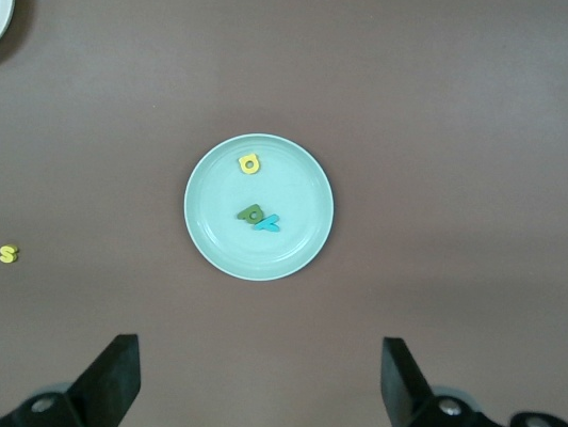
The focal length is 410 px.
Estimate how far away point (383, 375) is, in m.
0.14
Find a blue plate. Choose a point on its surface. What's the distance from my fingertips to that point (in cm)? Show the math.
Where the fingertips would meet: at (264, 346), depth: about 16.4 cm
Blue plate: at (290, 188), depth: about 56.4 cm
Ahead = object depth - fingertip depth = 56.4 - 16.4 = 40.0 cm
Right of the fingertips: about 0.9 cm
Down from the fingertips: about -7.0 cm
Distance = sqrt(ahead^2 + right^2 + down^2) = sqrt(40.0^2 + 0.9^2 + (-7.0)^2) = 40.6 cm
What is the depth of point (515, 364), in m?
0.61
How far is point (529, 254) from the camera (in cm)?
58.2
